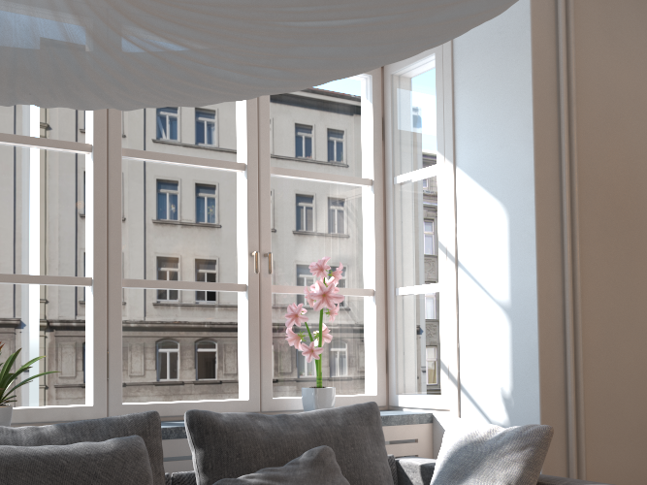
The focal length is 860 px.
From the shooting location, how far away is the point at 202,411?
115 inches

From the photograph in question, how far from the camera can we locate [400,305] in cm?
1734

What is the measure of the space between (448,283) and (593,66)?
1.07 metres

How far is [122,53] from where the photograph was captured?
1.13m

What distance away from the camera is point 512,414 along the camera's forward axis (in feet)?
11.1

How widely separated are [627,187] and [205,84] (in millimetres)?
2845

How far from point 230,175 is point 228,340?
33.9ft

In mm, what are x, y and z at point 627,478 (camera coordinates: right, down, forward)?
(1252, 973, 3506)

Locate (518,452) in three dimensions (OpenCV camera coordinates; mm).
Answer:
(628, 675, 2734)

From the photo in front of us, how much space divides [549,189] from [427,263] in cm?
5399

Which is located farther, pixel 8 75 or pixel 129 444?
pixel 129 444

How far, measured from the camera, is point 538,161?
135 inches

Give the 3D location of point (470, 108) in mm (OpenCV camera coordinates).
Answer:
(625, -566, 3738)

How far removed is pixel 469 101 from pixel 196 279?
50.0 m

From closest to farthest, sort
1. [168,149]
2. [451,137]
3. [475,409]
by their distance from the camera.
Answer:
1. [475,409]
2. [451,137]
3. [168,149]

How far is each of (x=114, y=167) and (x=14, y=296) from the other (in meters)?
53.6

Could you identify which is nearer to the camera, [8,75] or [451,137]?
[8,75]

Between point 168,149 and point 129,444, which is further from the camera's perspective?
point 168,149

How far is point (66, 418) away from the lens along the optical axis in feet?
10.5

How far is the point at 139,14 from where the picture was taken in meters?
1.04

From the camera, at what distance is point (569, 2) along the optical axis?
3578mm

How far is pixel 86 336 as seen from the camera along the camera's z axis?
112 feet

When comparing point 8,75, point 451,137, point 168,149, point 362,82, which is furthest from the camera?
point 168,149
